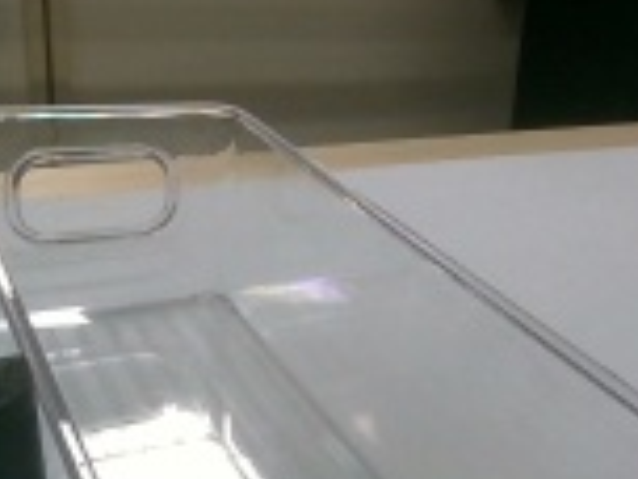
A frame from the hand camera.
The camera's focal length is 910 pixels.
Tell me the distance from the camera to the tray at pixel (x=102, y=195). In mm, please. Roughly is fine. Leave out the unit. -> 318
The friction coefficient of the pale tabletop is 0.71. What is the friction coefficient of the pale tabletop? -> It is 0.71
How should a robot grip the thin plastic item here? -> Gently, by its edges
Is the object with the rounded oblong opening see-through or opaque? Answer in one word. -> See-through
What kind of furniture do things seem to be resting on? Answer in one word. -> Table
